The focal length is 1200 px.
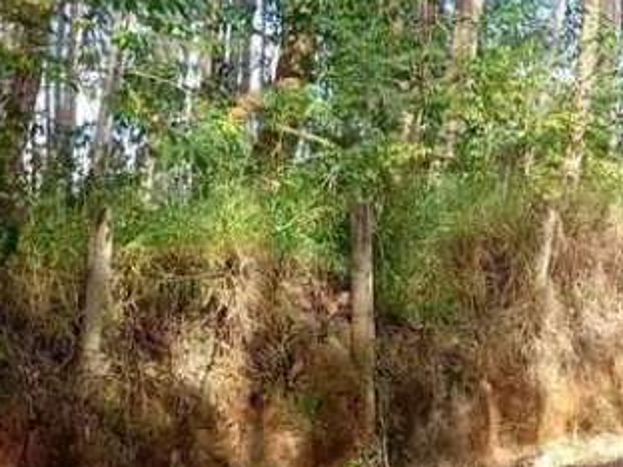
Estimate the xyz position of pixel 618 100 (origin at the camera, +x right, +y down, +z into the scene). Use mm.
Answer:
(2827, -1222, 11144)

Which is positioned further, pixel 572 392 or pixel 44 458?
pixel 572 392

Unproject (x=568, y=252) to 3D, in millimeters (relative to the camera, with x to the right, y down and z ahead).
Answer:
(2415, 179, 11297)

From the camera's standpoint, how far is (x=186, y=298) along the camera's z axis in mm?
8078

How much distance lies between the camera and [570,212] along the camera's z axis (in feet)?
37.5

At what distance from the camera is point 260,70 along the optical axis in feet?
49.6

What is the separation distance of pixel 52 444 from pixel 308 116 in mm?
3257

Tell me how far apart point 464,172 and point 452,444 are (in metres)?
2.51

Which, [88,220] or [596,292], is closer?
[88,220]

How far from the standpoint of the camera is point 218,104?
8.63 metres

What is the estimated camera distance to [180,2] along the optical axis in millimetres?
6939

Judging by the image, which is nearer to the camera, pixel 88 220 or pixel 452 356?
pixel 88 220

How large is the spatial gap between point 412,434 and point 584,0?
619 centimetres

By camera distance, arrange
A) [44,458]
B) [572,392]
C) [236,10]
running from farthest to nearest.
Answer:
1. [572,392]
2. [236,10]
3. [44,458]

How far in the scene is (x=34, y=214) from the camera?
24.4ft

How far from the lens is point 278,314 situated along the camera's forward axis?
334 inches

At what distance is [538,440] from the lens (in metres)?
9.90

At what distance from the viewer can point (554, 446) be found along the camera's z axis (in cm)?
990

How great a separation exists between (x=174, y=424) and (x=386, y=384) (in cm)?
202

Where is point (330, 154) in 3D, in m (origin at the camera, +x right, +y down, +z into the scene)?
(0.14, -0.58, 8.88)

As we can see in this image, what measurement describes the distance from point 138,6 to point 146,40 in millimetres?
282

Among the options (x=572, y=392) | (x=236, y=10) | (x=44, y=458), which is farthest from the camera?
(x=572, y=392)

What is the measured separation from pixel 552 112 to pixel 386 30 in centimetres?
220
